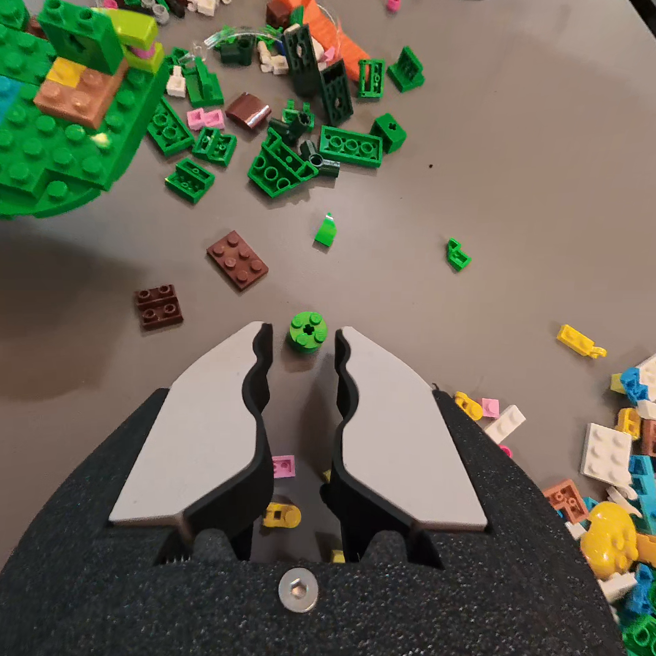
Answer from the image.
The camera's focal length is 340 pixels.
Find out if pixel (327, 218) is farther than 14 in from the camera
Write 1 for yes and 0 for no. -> 0
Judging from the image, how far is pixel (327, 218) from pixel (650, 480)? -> About 186 mm
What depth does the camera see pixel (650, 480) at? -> About 158 mm
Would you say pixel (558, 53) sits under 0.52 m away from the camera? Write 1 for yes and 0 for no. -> 1
